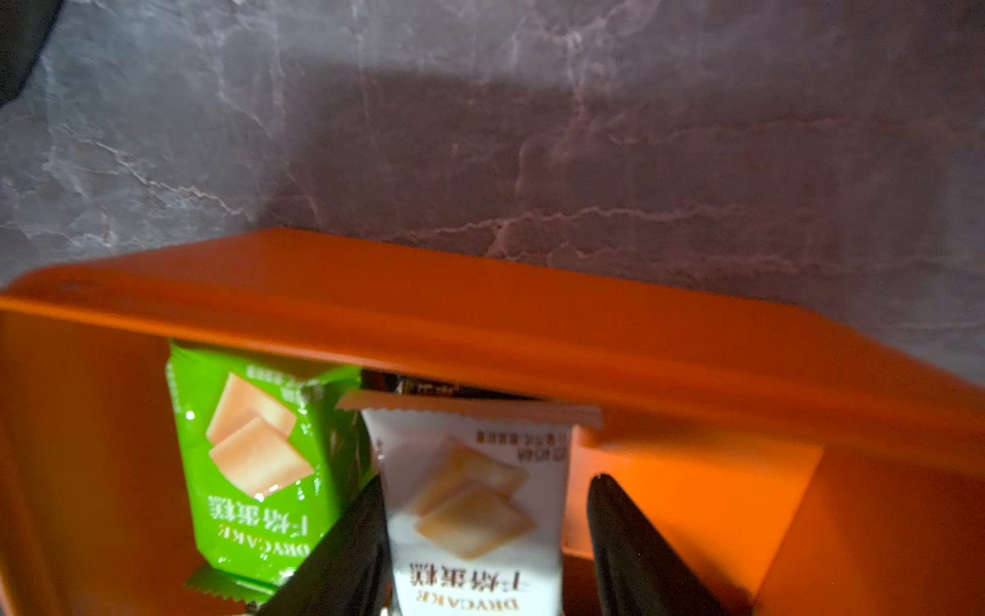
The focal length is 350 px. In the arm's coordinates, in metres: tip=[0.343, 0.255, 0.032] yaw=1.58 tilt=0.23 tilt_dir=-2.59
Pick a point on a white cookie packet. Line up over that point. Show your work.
White cookie packet: pixel (475, 533)
Where the gripper would land: (488, 499)
Offset right in the picture ≈ -0.001 m
Offset up in the picture ≈ 0.008 m (measured in the arm's xy plane; from this camera angle, the point appears below the landing spot)
Picture right, in the arm's axes = (cos(yaw), sin(yaw)) = (cos(1.58), sin(1.58)) = (-0.009, 1.000)
Picture up, in the arm's axes = (-sin(yaw), cos(yaw)) = (-1.000, -0.009)
Move = offset right · picture right + offset up · picture up = -0.001 · (-0.009, 1.000) + 0.008 · (-1.000, -0.009) = (-0.008, -0.001) m
New position = tip + move = (0.343, 0.255) + (-0.008, -0.001) = (0.335, 0.254) m
Length of the move = √((-0.008)² + (-0.001)²) = 0.008 m
Lined up before the move (within 0.02 m)? 0.008 < 0.02, so yes
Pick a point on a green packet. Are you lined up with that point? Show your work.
Green packet: pixel (250, 453)
Where the gripper would land: (488, 499)
Offset right in the picture ≈ -0.057 m
Offset up in the picture ≈ 0.018 m
Picture right, in the arm's axes = (cos(yaw), sin(yaw)) = (cos(1.58), sin(1.58)) = (-0.009, 1.000)
Picture up, in the arm's axes = (-sin(yaw), cos(yaw)) = (-1.000, -0.009)
Move = offset right · picture right + offset up · picture up = -0.057 · (-0.009, 1.000) + 0.018 · (-1.000, -0.009) = (-0.017, -0.057) m
New position = tip + move = (0.343, 0.255) + (-0.017, -0.057) = (0.326, 0.198) m
Length of the move = √((-0.017)² + (-0.057)²) = 0.059 m
Lined up (within 0.02 m)? 0.059 ≥ 0.02, so no
